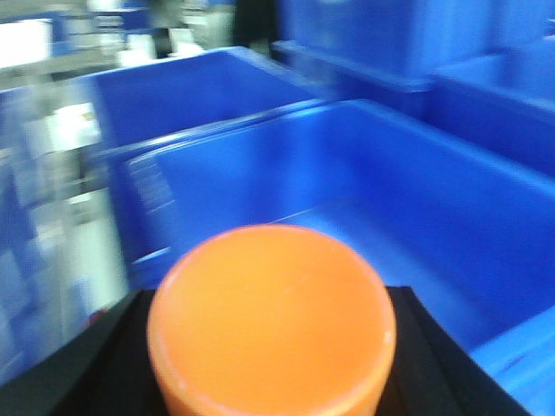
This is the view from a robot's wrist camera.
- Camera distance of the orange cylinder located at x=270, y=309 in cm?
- ~8.4 cm
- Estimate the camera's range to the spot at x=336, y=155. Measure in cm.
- ~64.9 cm
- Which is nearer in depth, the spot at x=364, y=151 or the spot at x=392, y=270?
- the spot at x=392, y=270
